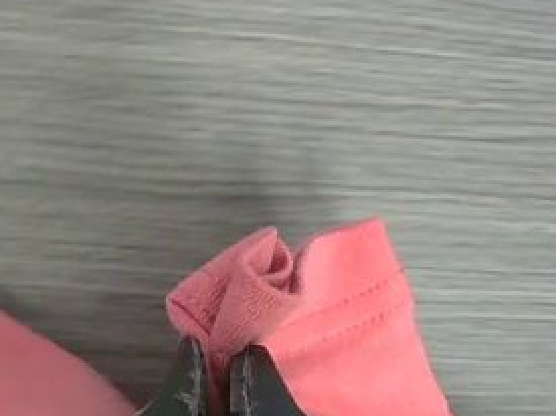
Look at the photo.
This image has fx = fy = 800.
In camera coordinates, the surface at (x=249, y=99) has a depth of 22 centimetres.
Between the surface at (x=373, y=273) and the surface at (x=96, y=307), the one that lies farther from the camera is the surface at (x=96, y=307).
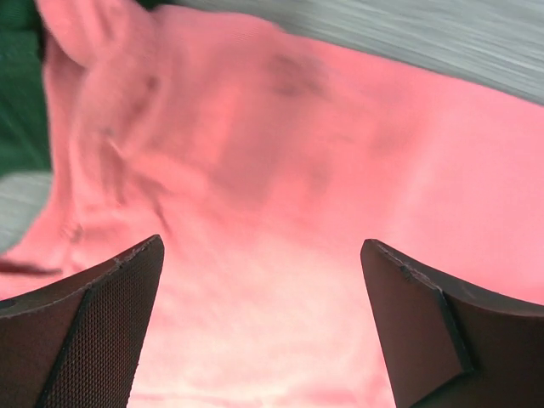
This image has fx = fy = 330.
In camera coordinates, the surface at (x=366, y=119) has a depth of 17 centimetres.
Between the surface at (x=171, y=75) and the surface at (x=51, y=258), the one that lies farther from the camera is the surface at (x=51, y=258).
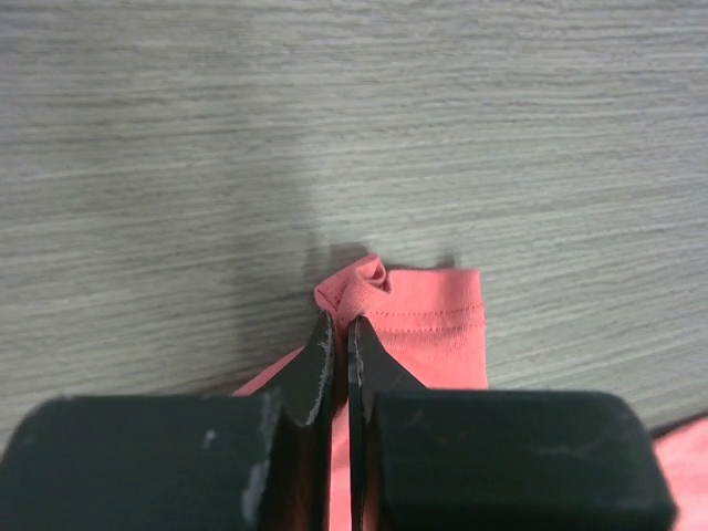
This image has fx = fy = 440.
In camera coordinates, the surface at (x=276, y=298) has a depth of 15 centimetres.
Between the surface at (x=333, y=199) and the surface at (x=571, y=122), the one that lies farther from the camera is the surface at (x=571, y=122).
